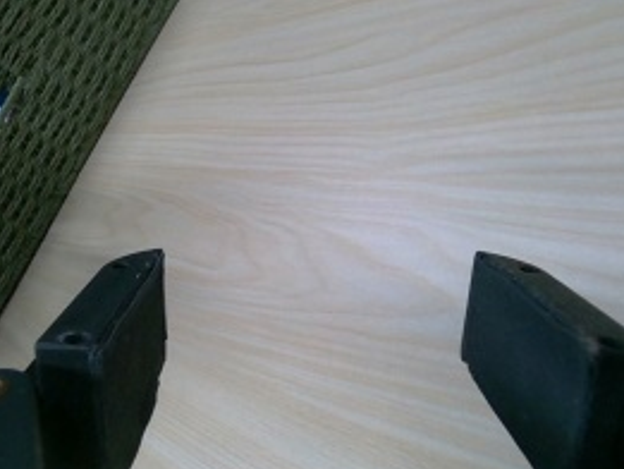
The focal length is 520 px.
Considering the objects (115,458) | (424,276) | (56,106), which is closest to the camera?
(115,458)

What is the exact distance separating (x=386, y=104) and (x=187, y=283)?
0.14 m

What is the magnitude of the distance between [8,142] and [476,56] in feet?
1.07

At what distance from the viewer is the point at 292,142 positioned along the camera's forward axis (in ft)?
0.92

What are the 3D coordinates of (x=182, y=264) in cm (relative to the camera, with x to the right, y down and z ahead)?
(-7.2, 1.7, 28.5)

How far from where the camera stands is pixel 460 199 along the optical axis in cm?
20.9

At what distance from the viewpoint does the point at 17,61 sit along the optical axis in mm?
367

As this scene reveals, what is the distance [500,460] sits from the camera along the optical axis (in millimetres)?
160

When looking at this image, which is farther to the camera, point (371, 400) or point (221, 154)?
point (221, 154)

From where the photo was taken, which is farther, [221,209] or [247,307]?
[221,209]

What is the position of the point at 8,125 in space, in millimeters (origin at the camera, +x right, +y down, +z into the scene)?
(-226, -81, 368)

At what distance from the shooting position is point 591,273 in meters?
0.17

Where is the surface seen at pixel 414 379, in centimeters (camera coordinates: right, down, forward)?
(3.6, 5.1, 18.6)

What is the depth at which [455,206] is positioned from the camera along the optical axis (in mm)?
208

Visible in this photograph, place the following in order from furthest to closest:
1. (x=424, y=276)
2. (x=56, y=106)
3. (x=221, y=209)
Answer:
(x=56, y=106) > (x=221, y=209) > (x=424, y=276)

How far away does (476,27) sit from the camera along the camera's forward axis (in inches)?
9.58

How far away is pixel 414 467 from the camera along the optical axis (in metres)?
0.17

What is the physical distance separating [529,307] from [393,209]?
0.15 m

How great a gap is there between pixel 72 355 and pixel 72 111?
1.280 ft

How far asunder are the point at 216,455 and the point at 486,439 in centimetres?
11.2

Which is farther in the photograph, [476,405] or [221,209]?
[221,209]

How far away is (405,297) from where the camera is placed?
0.20 m

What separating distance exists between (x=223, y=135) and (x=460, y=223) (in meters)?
0.17
